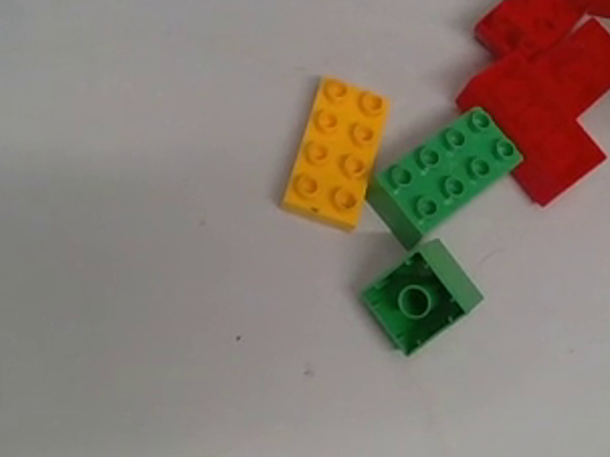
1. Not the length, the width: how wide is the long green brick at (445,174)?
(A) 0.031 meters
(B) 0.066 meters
A
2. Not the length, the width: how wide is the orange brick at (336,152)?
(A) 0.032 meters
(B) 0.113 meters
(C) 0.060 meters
A
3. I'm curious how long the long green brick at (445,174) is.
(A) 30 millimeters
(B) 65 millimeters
B
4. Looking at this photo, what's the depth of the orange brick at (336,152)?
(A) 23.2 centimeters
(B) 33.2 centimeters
B
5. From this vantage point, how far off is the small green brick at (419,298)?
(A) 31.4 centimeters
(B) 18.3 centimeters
A
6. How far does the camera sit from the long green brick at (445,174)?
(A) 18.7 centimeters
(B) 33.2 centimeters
B
